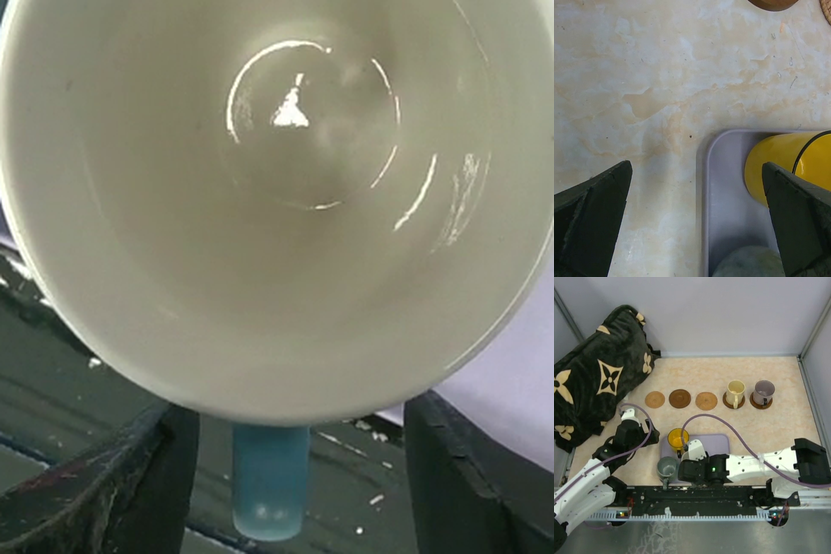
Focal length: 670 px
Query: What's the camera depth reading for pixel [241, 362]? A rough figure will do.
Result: ~10 centimetres
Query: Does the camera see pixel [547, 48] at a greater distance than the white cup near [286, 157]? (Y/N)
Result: N
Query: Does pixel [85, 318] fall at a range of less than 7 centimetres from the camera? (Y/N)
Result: N
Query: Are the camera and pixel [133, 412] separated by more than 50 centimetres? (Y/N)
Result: N
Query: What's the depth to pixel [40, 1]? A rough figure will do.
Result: ~10 centimetres
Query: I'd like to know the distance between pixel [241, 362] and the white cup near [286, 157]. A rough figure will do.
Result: ~8 centimetres
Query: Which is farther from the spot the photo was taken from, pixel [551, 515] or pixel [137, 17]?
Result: pixel [137, 17]
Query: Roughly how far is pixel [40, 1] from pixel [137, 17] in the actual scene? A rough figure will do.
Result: ~2 centimetres
